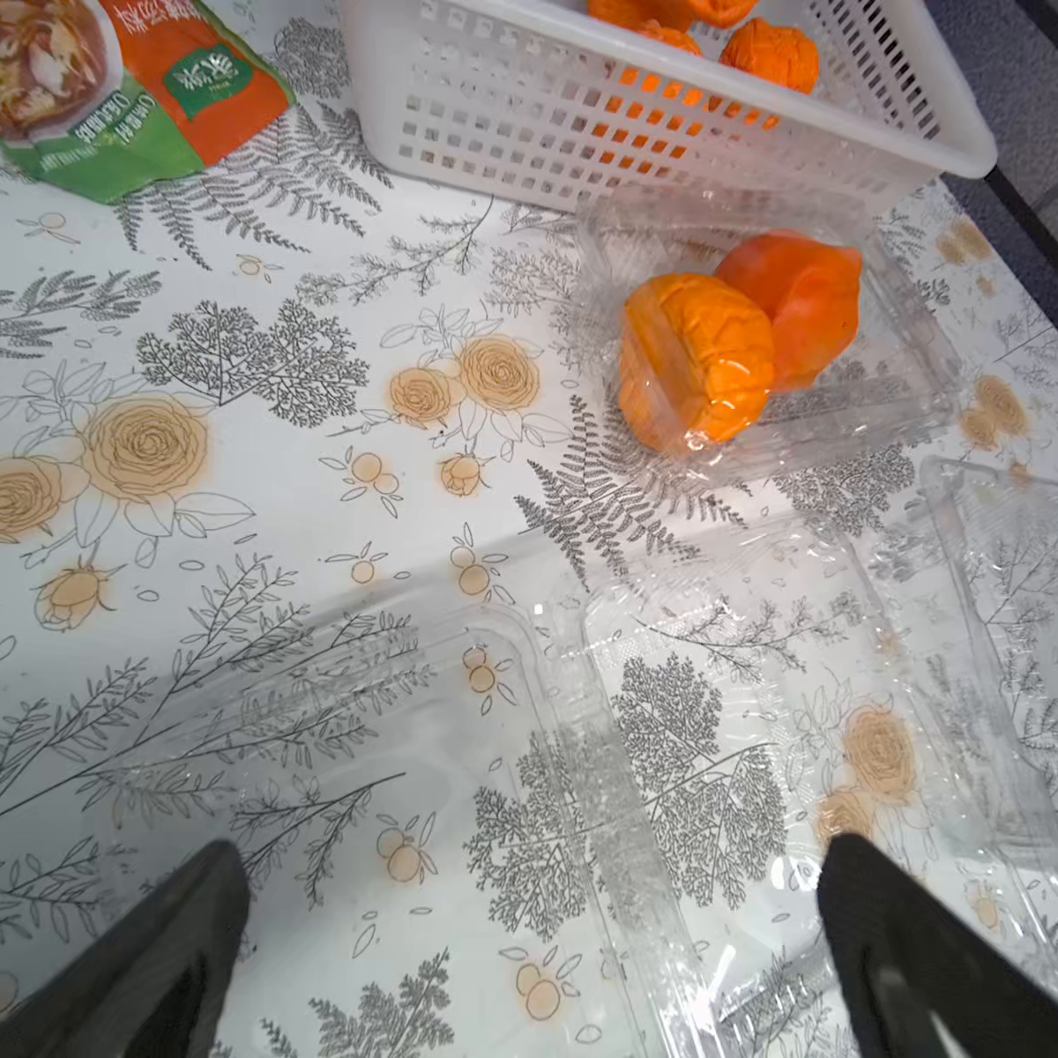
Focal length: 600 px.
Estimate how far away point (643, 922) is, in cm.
20.9
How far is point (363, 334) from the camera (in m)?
0.266
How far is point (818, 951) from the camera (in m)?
0.224
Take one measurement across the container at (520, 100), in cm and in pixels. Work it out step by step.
True size ≈ 32.3 cm
Opposite edges: (358, 107), (975, 107)
Apparent size = 975 − 358 = 617 px
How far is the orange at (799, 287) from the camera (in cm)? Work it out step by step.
True size ≈ 6.4 cm
Opposite edges: (772, 232), (835, 358)
Apparent size = √((835 − 772)² + (358 − 232)²) = 141 px
Distance = focal length × true size / apparent size = 600 × 6.4 / 141 = 27.2 cm
